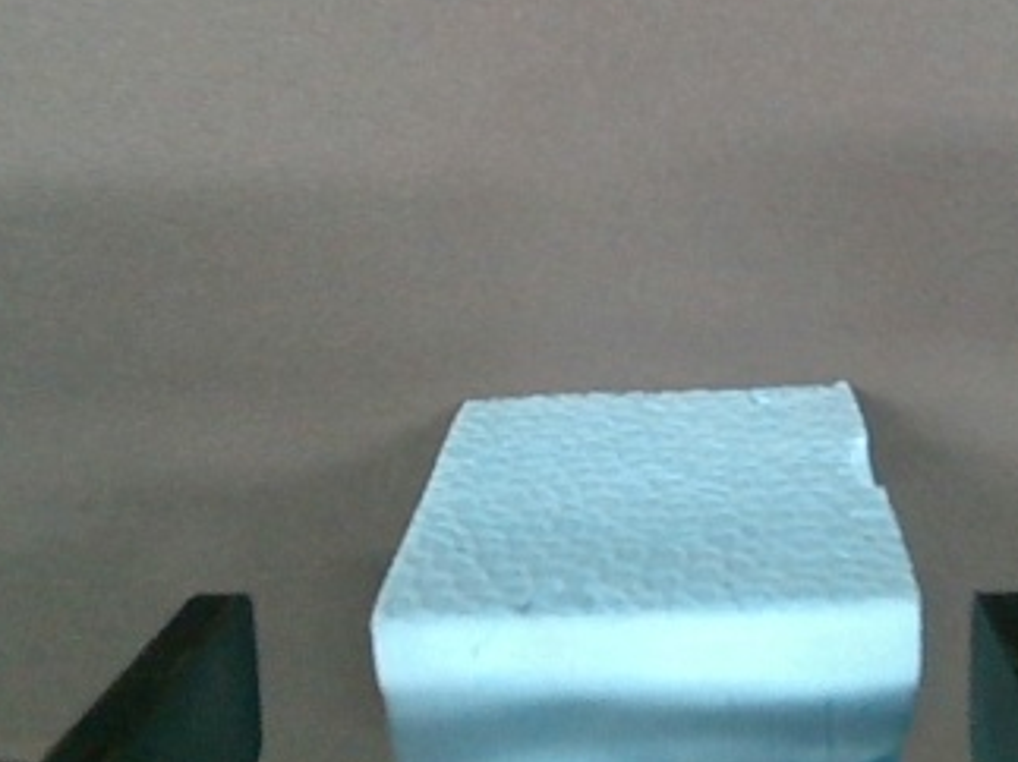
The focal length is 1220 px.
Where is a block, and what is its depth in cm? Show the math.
Position in the image: (650, 602)
Edge pixels: (379, 670), (918, 670)
Size in pixels = 918 - 379 = 539 px
Actual size ≈ 5.5 cm
Distance from the camera = focal length * actual size / size in pixels = 1220 * 5.5 / 539 = 12.4 cm
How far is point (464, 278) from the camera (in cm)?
17.8
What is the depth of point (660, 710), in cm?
12.3
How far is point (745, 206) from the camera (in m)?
0.176
